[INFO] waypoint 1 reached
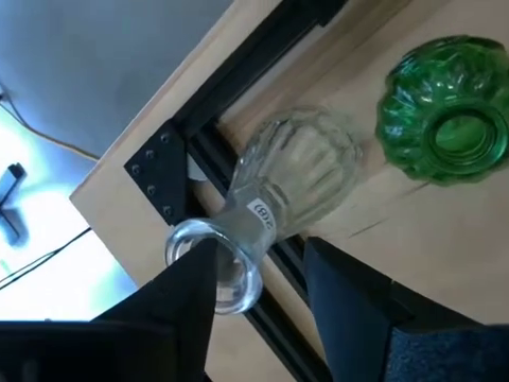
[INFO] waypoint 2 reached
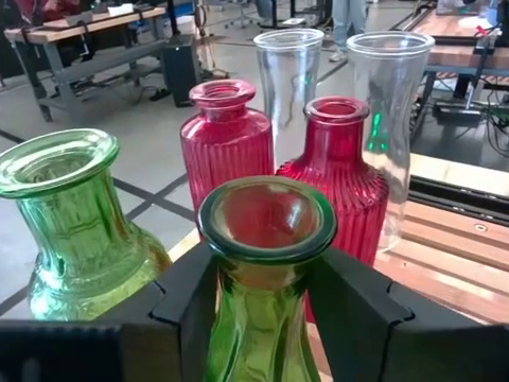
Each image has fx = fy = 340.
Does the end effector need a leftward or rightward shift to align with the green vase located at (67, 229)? left
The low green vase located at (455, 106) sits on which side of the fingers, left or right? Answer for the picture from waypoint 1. right
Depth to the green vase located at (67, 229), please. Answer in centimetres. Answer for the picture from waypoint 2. around 12.9 cm
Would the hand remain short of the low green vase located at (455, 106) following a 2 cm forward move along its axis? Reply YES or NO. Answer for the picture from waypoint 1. YES
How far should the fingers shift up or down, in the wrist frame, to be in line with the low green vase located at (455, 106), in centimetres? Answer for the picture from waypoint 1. up: 4.2 cm
